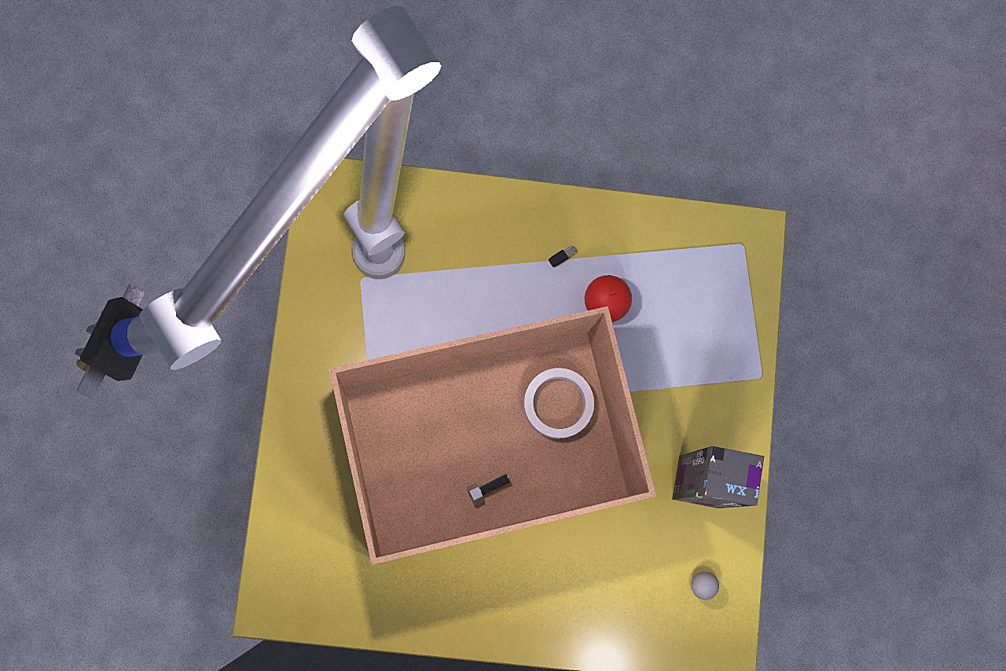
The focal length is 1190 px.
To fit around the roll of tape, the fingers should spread 0.10m.
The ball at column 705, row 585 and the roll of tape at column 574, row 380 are 0.34m apart.
